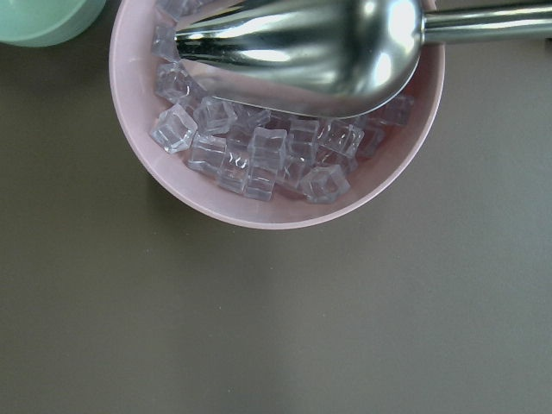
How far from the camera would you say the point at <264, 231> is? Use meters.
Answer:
0.332 m.
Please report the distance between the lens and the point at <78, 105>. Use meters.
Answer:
0.340 m.
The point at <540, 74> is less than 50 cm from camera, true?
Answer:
Yes.
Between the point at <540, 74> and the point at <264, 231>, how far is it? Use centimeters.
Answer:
25.8 cm.
